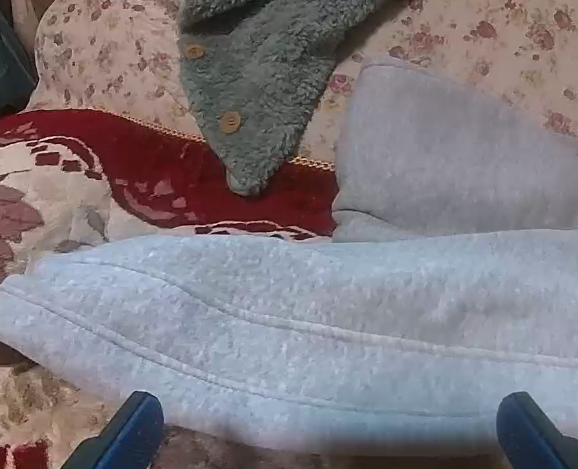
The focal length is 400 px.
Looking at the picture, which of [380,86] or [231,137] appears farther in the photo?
[231,137]

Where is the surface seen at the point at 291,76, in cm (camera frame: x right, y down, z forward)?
(0.0, -17.6, 41.7)

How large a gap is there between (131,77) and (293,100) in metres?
0.268

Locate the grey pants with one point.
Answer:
(398, 335)

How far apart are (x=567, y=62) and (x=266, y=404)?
0.489m

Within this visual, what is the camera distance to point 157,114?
0.499 metres

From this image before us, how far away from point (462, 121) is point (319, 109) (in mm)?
170

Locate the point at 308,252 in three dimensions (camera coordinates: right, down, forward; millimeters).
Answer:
(11, 11, 234)

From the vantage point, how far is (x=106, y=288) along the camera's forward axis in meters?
0.187

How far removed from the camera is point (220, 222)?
0.431m

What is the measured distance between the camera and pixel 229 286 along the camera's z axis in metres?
0.212

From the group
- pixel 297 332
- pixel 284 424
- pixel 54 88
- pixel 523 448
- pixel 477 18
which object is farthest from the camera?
pixel 54 88

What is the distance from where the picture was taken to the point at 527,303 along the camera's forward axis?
0.645 feet

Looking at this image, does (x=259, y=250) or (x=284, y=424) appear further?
(x=259, y=250)

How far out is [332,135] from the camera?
438 millimetres

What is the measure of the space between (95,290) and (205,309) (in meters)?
0.059

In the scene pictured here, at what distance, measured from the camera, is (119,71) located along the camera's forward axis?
1.733ft

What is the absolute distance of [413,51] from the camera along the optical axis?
1.387 ft
